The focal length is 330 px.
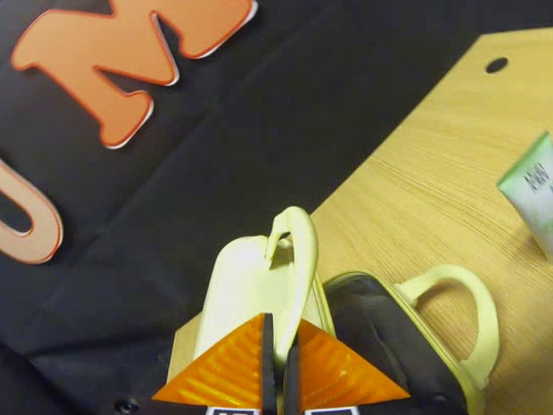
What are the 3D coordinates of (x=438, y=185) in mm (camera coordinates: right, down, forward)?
(252, -34, 466)

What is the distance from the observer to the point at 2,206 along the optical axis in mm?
542

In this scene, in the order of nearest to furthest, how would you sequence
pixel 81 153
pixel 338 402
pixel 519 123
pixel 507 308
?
pixel 338 402
pixel 507 308
pixel 519 123
pixel 81 153

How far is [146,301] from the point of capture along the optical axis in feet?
2.444

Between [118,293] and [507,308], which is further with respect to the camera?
[118,293]

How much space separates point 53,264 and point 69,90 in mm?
446

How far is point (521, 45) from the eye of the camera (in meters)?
0.461

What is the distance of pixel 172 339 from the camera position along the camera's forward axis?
837 millimetres

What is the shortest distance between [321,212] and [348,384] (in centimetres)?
61.7

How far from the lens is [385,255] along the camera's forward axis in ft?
1.525

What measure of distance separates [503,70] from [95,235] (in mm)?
923

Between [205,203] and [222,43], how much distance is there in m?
0.355

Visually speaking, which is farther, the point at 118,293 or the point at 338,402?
the point at 118,293

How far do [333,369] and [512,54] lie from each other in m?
0.721

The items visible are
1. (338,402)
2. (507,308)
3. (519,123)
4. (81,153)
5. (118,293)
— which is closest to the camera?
(338,402)

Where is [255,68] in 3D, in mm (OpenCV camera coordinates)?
(-38, -284, 544)

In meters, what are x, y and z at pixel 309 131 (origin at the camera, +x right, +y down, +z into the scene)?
(0.065, -0.167, 0.623)

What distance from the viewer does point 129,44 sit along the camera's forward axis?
0.468 meters

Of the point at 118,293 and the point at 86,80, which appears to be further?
the point at 118,293

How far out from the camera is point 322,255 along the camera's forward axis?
59.3 cm

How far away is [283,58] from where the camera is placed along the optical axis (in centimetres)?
54.4

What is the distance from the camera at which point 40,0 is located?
37.5cm

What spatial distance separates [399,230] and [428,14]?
520 mm
